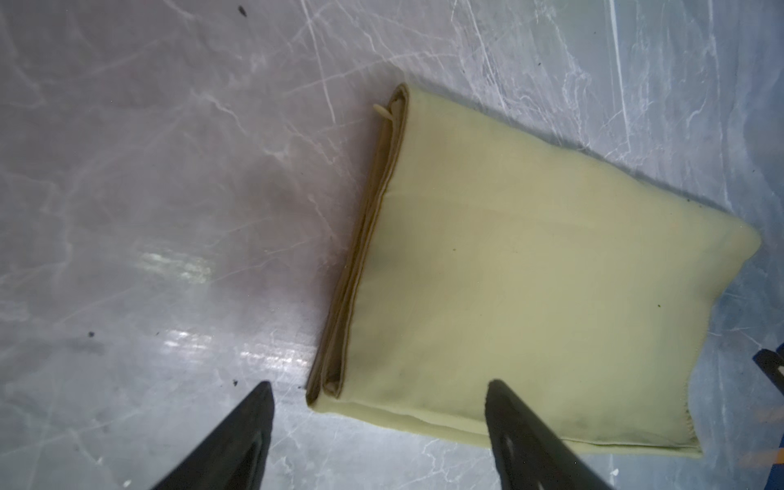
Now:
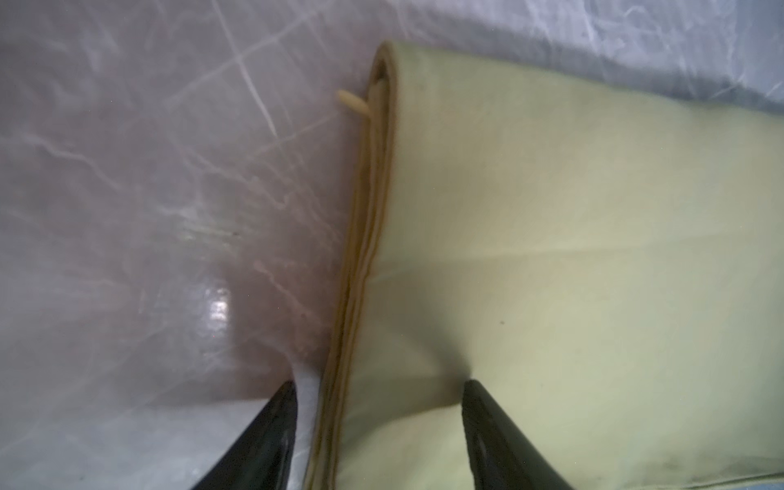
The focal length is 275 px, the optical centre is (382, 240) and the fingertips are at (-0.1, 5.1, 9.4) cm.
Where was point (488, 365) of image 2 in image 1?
[446, 283]
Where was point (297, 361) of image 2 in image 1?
[321, 271]
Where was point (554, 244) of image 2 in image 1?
[483, 202]
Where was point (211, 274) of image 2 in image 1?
[282, 196]
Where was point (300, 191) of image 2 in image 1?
[342, 156]
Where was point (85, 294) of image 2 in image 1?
[207, 192]
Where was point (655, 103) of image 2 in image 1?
[537, 142]
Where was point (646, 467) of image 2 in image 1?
[562, 422]
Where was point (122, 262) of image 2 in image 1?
[234, 176]
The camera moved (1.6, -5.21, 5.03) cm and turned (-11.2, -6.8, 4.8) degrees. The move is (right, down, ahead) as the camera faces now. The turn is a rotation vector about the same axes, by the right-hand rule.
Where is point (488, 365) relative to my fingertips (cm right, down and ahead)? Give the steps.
Same point in image 1: (446, 283)
Lens distortion: small
Corrected for the turn = (446, 283) rotated by (11.2, 6.8, -4.8) degrees = (482, 222)
Disparity in y = 222 - 365 = -143 px
Pixels from centre = 222 - 240 = -18 px
Depth = (focal length * move down - pixels from centre * move ahead) / disparity = (275 * (-5.21) - (-18) * 5.03) / (-143) = (-1432.75 - (-90.54)) / (-143) = -1342.21 / (-143) = 9.4 cm
Right of the camera ≈ 3.6 cm
Down from the camera ≈ 4.0 cm
Offset = (right, down, depth) - fingertips = (3.6, 4.0, 9.4) - (-0.1, 5.1, 9.4) = (3.7, -1.1, 0.0) cm
If I closed now, would that point be between the fingertips? maybe
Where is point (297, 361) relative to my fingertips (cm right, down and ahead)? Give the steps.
Same point in image 1: (321, 271)
Lens distortion: small
Corrected for the turn = (321, 271) rotated by (11.2, 6.8, -4.8) degrees = (355, 221)
Disparity in y = 221 - 361 = -140 px
Pixels from centre = 221 - 240 = -19 px
Depth = (focal length * move down - pixels from centre * move ahead) / disparity = (275 * (-5.21) - (-19) * 5.03) / (-140) = (-1432.75 - (-95.57)) / (-140) = -1337.18 / (-140) = 9.6 cm
Right of the camera ≈ -2.9 cm
Down from the camera ≈ 3.9 cm
Offset = (right, down, depth) - fingertips = (-2.9, 3.9, 9.6) - (-0.1, 5.1, 9.4) = (-2.8, -1.2, 0.2) cm
If I closed now, would that point be between the fingertips? maybe
